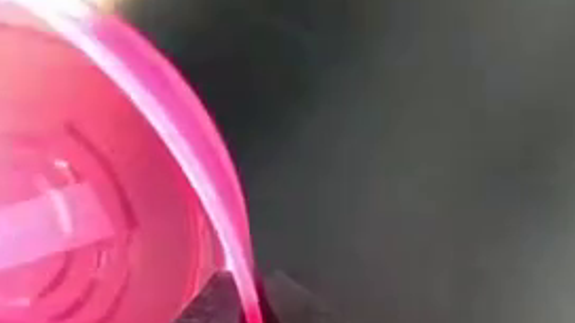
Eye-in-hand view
> how far away is the spot at x=478, y=313 from the camera in this shot
No need to be exact.
35 cm
> How far from the camera would you say the spot at x=351, y=7 is? No need to be exact.
40 cm
> Need the closer of the spot at x=299, y=142 and the spot at x=225, y=311 to the camera.
the spot at x=225, y=311
> Depth of the spot at x=514, y=182 from the viewer? No need to be exact.
36 cm
> What's the depth of the spot at x=442, y=32 in this frame? No need to be exact.
39 cm
> Measure the spot at x=225, y=311 to the spot at x=425, y=131, straight line. No need to be exact.
30 cm
> How much distance separates the camera from the spot at x=425, y=131? No need to be exact.
37 cm
> Estimate, in the real 3D scene, the distance from the spot at x=351, y=7 to the spot at x=299, y=142. No need to be exact.
8 cm
